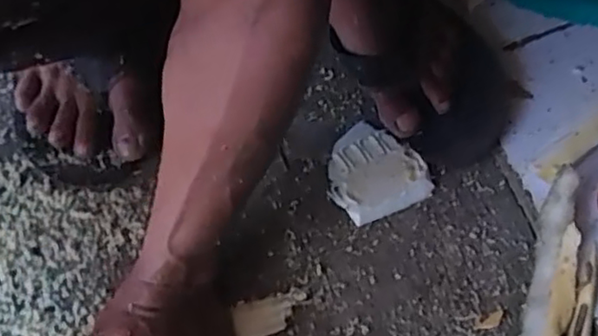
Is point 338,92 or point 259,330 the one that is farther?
point 338,92

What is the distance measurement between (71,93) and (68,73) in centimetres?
1.8

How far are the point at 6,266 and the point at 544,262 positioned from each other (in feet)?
1.411

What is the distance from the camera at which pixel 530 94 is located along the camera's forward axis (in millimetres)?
576

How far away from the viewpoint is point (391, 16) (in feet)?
1.847

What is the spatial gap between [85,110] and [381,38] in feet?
0.837

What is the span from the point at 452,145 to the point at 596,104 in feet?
0.429

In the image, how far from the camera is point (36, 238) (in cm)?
57.2

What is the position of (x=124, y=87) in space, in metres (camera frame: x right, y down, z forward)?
(-0.142, -0.067, 0.579)

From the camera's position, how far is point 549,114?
0.563 meters

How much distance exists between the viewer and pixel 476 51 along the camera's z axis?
587 mm

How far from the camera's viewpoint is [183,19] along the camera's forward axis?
0.389 metres

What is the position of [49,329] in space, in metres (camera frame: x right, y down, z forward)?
(-0.189, 0.125, 0.541)

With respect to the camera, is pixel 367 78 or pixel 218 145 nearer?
pixel 218 145

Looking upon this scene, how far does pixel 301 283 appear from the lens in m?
0.544

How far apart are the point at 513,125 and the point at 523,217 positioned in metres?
0.080

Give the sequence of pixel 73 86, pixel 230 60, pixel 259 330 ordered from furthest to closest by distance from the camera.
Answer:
pixel 73 86, pixel 259 330, pixel 230 60

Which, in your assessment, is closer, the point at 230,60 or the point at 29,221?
the point at 230,60

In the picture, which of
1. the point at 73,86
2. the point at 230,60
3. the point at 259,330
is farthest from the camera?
the point at 73,86

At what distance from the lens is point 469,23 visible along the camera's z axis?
60.2cm

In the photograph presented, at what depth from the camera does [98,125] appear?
584 millimetres

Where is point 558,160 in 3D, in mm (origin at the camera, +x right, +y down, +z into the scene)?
(217, -6, 538)

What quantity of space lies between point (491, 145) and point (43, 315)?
388 mm
